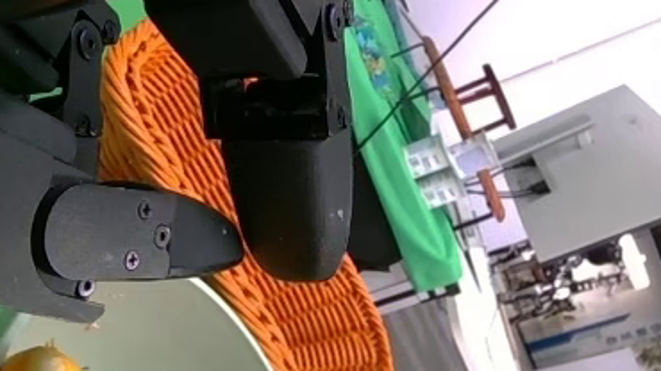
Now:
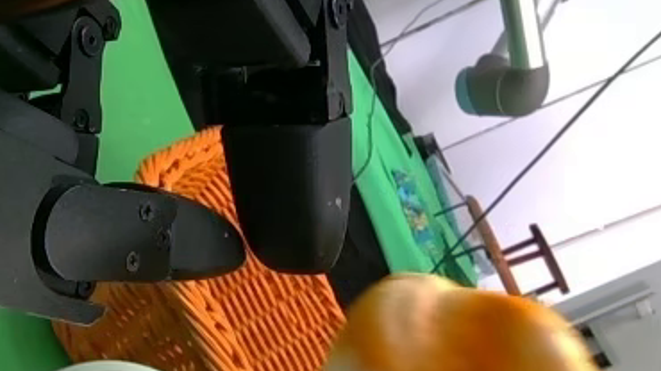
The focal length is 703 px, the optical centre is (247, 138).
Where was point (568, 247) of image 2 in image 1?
[521, 80]
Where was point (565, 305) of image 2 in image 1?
[511, 138]
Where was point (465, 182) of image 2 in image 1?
[422, 21]
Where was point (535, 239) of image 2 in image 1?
[487, 78]
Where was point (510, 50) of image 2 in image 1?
out of view
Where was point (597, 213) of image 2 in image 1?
[549, 47]
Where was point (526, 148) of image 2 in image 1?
out of view
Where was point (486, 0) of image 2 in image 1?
out of view
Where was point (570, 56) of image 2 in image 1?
out of view
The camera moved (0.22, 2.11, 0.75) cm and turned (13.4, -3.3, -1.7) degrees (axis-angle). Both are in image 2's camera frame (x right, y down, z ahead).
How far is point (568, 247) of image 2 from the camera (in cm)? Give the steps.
Same point in image 1: (521, 80)
Lens distortion: small
Without the rotation = (521, 80) rotated by (-13.4, 3.3, 1.7) degrees = (571, 255)
Disparity in y = 255 - 247 = 8 px, too small to triangulate
Estimated depth ≈ 186.6 cm
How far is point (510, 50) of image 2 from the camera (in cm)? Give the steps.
Same point in image 1: out of view, so can't triangulate
Estimated depth ≈ 142.8 cm
